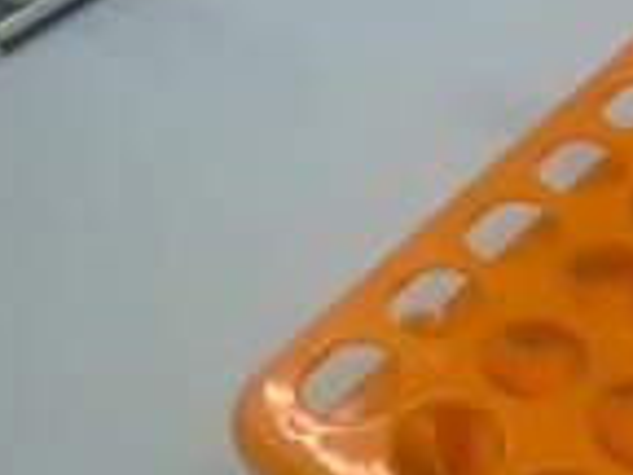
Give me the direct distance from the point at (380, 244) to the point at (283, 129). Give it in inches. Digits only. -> 2.6
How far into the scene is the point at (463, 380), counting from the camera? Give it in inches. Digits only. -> 6.3
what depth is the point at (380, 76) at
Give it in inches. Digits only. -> 12.6
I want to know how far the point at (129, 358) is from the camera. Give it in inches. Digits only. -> 9.9
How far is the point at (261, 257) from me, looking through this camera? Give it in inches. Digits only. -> 10.6
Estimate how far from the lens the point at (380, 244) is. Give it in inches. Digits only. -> 10.3
